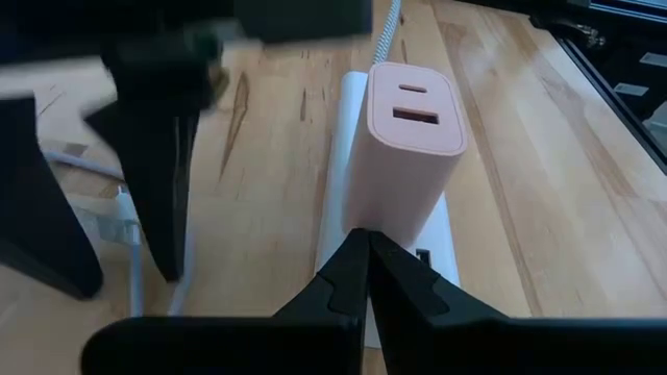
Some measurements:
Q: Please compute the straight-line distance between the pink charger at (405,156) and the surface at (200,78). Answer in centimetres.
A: About 6.8 centimetres.
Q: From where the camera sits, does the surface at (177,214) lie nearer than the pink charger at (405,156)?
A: Nope.
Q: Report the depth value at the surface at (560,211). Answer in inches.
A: About 8.0 inches.
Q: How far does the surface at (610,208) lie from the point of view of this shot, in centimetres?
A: About 21.1 centimetres.
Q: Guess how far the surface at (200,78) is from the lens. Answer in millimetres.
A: About 105 millimetres.
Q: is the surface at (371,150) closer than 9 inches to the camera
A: Yep.
